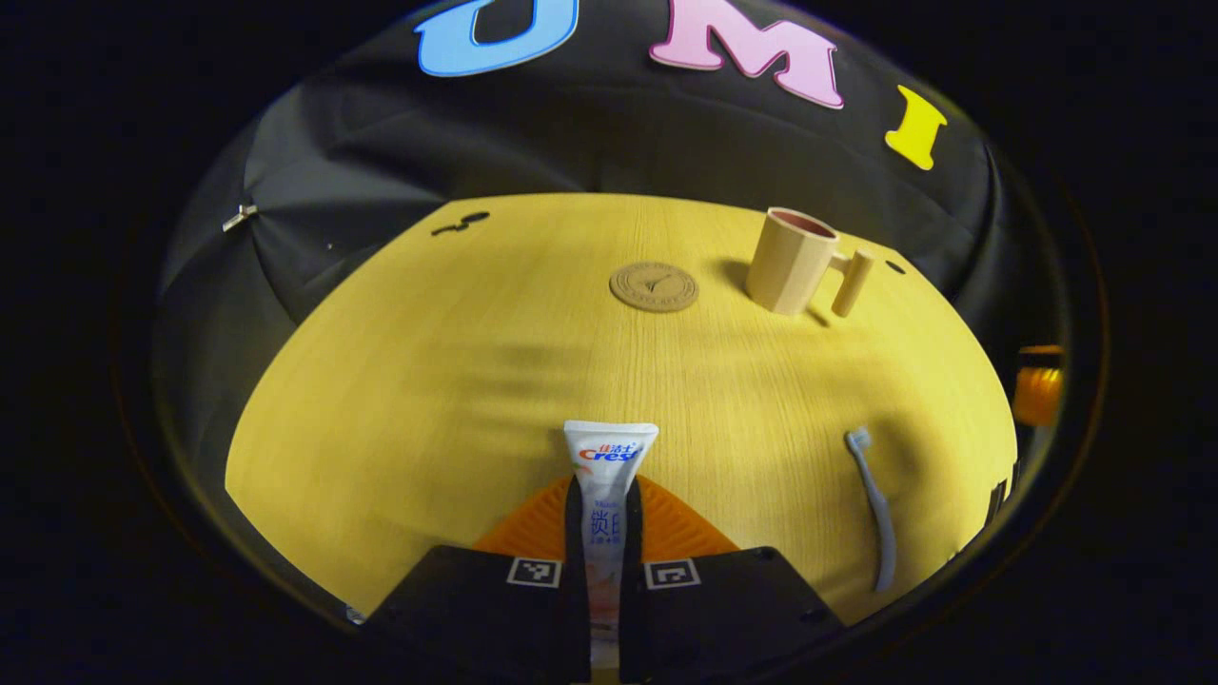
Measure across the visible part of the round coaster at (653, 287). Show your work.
Actual size: about 9.4 cm
Opposite edges: (609, 282), (697, 291)
Size in the image = sqrt((697 - 609)^2 + (291 - 282)^2) = 88 px
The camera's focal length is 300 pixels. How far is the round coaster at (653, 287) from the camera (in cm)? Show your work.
Distance from the camera = focal length * actual size / size in the image = 300 * 9.4 / 88 = 32.0 cm
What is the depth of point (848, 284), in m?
0.230
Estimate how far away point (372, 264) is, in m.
0.369
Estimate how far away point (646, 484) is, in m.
0.125
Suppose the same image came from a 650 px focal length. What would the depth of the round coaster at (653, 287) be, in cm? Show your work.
Distance from the camera = focal length * actual size / size in the image = 650 * 9.4 / 88 = 69.4 cm
